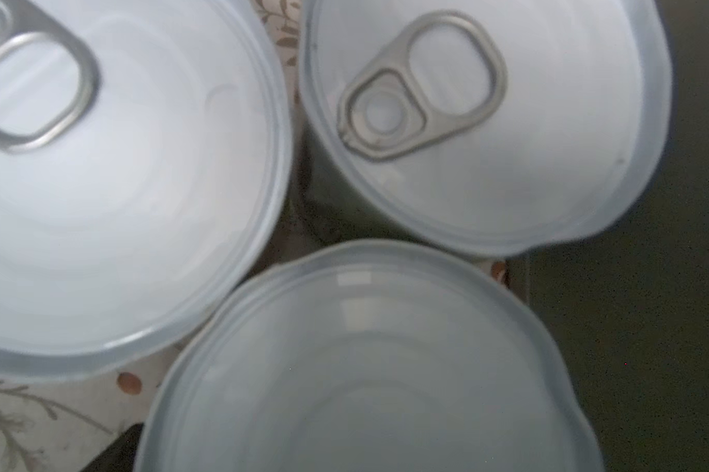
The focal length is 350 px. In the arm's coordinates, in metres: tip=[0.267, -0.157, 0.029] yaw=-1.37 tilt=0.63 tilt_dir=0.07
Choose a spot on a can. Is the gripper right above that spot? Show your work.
Can: pixel (54, 105)
Where the gripper would land: (312, 445)
Offset right in the image ≈ -0.049 m
Offset up in the image ≈ 0.067 m
Image right, in the arm's axes = (cos(yaw), sin(yaw)) = (cos(-1.37), sin(-1.37)) = (0.199, -0.980)
Image up, in the arm's axes = (-sin(yaw), cos(yaw)) = (0.980, 0.199)
Move = offset right × image right + offset up × image up = -0.049 × (0.199, -0.980) + 0.067 × (0.980, 0.199) = (0.056, 0.061) m
Goal = tip + move = (0.267, -0.157) + (0.056, 0.061) = (0.323, -0.096) m
Distance to move = √(0.056² + 0.061²) = 0.083 m
Lined up (within 0.02 m)? 0.083 ≥ 0.02, so no
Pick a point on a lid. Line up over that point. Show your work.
Lid: pixel (364, 417)
Where the gripper would land: (312, 445)
Offset right in the image ≈ 0.005 m
Offset up in the image ≈ 0.018 m
Image right, in the arm's axes = (cos(yaw), sin(yaw)) = (cos(-1.37), sin(-1.37)) = (0.199, -0.980)
Image up, in the arm's axes = (-sin(yaw), cos(yaw)) = (0.980, 0.199)
Move = offset right × image right + offset up × image up = 0.005 × (0.199, -0.980) + 0.018 × (0.980, 0.199) = (0.019, -0.001) m
Goal = tip + move = (0.267, -0.157) + (0.019, -0.001) = (0.286, -0.158) m
Distance to move = √(0.019² + (-0.001)²) = 0.019 m
Lined up already (within 0.02 m)? 0.019 < 0.02, so yes
